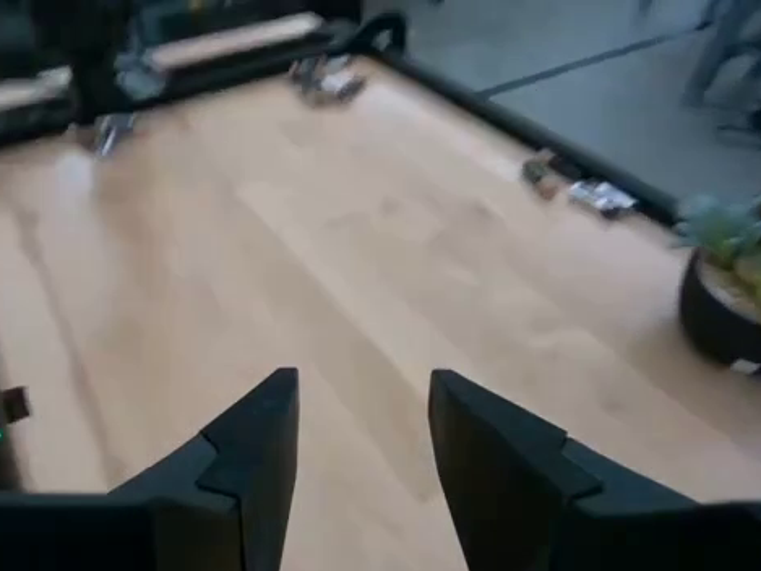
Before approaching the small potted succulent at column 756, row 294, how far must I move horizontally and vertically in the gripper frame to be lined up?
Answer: right 25.8 centimeters, then down 5.6 centimeters
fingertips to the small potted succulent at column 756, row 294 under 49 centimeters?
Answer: yes
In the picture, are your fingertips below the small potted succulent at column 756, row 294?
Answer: yes
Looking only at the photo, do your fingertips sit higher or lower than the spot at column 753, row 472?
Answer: higher
